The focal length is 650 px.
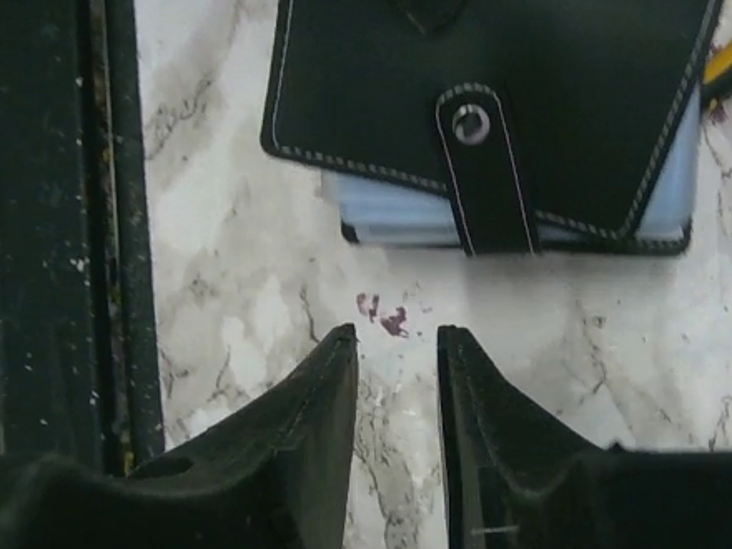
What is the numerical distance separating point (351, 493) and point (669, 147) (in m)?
0.153

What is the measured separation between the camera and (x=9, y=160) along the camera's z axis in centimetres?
28.0

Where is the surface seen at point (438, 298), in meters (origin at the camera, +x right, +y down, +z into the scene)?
(0.025, 0.008, 0.222)

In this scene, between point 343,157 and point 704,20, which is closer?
point 704,20

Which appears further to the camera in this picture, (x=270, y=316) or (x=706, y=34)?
(x=270, y=316)

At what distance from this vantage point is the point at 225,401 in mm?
245

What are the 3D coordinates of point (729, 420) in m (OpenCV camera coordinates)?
(0.113, 0.045, 0.193)

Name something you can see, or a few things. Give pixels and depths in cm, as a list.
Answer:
- card holder (554,37): 15.2 cm

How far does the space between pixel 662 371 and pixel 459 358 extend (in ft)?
0.366

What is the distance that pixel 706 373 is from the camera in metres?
0.196

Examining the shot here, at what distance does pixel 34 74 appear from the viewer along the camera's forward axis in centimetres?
27.8

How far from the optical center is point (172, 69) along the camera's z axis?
25.8 centimetres

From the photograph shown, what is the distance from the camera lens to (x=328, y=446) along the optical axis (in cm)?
10.6

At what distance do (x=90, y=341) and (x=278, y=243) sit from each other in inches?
3.46

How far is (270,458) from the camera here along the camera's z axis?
7.9cm

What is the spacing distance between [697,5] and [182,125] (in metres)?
0.185

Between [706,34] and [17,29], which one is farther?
[17,29]

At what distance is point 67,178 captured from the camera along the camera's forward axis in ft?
0.890
